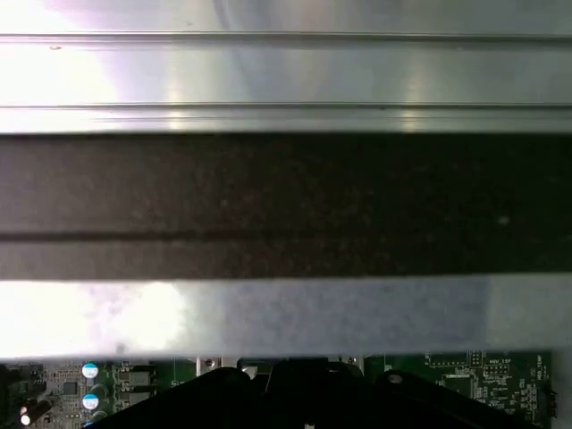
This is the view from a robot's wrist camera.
Estimate the camera's range to point 13,24. I need it in centimetres. Use a full sentence.

Measured from the camera, point 13,24 is 19.4 centimeters away.

distance camera point 168,84
I need it in centimetres. Use a full sentence.

Judging by eye, point 168,84 is 19.7 centimeters from the camera.

distance camera point 293,32
I need it in centimetres. Use a full sentence.

Point 293,32 appears at a camera distance of 19.7 centimeters.

Estimate depth: point 499,404. I need it in centimetres. Use a full sentence.

Judging by eye, point 499,404 is 18.3 centimeters from the camera.

